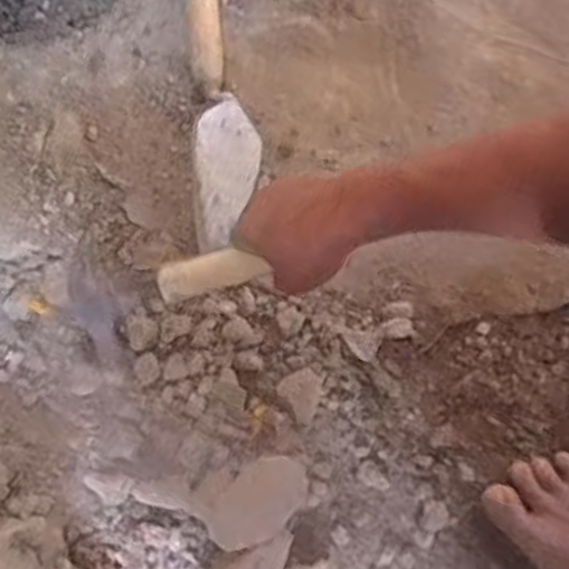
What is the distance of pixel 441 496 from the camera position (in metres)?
0.63

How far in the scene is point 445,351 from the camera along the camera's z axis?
641 millimetres

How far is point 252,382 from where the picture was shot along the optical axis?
620 mm

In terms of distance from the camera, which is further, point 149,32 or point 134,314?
point 149,32

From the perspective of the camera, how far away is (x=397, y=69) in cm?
68.6

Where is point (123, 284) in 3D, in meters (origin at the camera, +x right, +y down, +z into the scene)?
(-0.137, 0.000, 0.605)

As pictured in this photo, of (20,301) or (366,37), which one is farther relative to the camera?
(366,37)

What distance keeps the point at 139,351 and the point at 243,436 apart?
111 mm

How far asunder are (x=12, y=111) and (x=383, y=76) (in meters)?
0.35

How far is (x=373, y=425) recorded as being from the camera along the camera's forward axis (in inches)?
24.97

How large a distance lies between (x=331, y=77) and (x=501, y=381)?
319mm

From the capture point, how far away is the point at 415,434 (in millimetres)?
636

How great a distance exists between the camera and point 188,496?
58.4cm

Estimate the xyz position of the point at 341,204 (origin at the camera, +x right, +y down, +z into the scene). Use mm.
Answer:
(37, -53, 467)

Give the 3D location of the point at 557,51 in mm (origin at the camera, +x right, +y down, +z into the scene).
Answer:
(262, -224, 687)

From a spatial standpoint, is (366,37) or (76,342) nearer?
(76,342)

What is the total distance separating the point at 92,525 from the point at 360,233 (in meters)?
0.32

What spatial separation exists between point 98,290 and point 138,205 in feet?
0.29

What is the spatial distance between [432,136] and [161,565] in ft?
1.43

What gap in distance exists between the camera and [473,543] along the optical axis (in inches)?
24.58

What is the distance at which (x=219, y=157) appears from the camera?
0.62 meters
